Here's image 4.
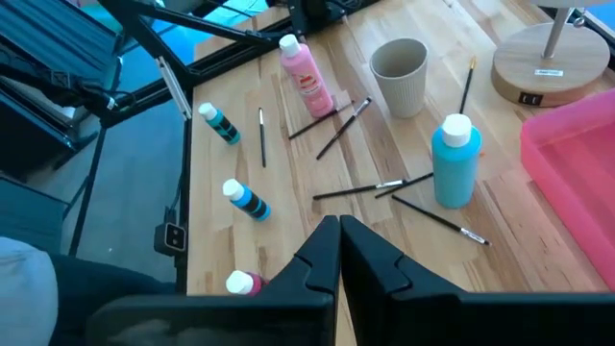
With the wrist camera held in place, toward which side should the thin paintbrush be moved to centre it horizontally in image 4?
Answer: left
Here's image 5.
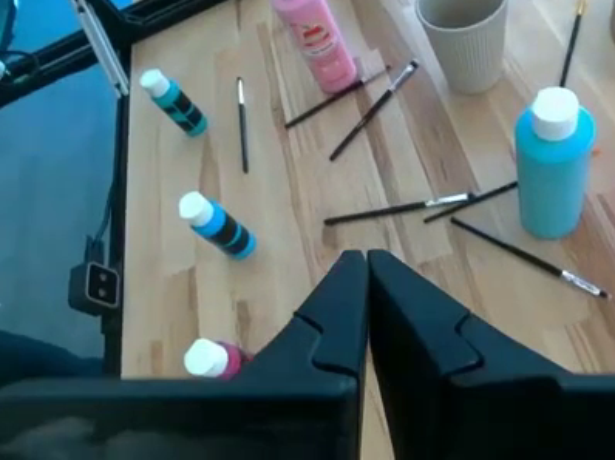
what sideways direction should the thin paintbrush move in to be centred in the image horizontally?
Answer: left
